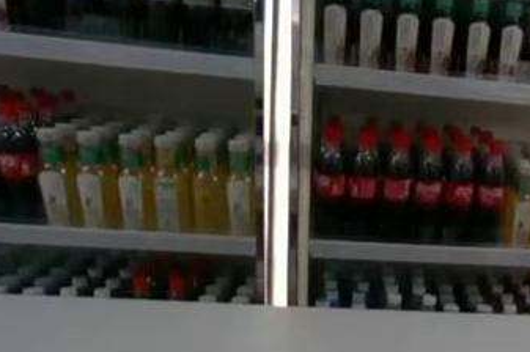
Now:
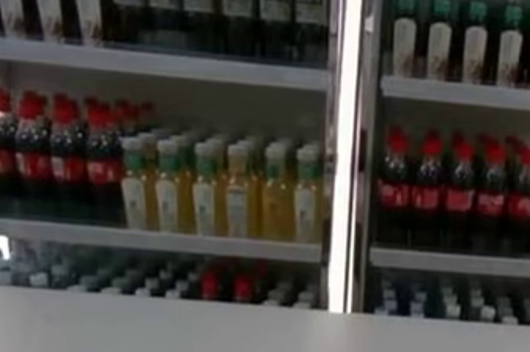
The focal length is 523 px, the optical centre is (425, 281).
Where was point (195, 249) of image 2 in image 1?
[123, 244]
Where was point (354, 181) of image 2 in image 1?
[288, 172]
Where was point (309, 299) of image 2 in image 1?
[247, 293]
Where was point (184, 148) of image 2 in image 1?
[107, 139]
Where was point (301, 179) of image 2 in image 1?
[233, 171]
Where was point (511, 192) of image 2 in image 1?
[448, 180]
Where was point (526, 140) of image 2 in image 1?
[462, 129]
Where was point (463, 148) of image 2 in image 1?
[400, 137]
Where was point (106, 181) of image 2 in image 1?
[20, 175]
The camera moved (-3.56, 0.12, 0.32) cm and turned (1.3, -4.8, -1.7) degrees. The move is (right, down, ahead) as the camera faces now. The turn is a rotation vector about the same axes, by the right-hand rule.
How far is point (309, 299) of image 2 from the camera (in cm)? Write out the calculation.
Same point in image 1: (247, 293)
Lens distortion: small
With the camera's turn undone = (247, 293) rotated by (-1.3, 4.8, 1.7) degrees = (294, 300)
Parallax in x = 294 - 309 = -15 px
Pixels from centre = 294 - 425 = -131 px
Depth = (focal length × move right - pixels from centre × move ahead) / parallax = (523 × (-3.56) - (-131) × 0.32) / (-15) = (-1861.88 - (-41.92)) / (-15) = -1819.96 / (-15) = 121.3 cm
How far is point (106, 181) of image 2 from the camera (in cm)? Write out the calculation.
Same point in image 1: (20, 175)
Lens distortion: too large to triangulate
Estimated depth ≈ 109.3 cm
